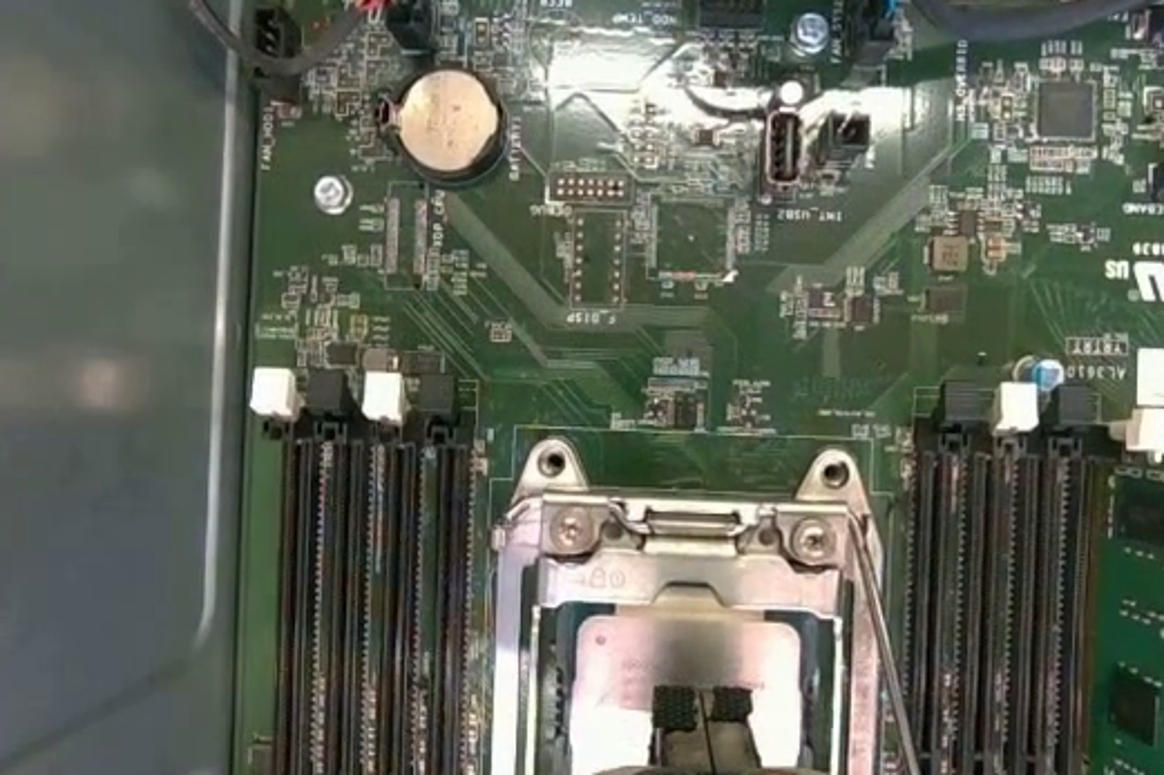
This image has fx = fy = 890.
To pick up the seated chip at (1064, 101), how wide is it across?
Just about 1.2 centimetres.
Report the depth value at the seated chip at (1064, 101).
Close to 17.6 centimetres.
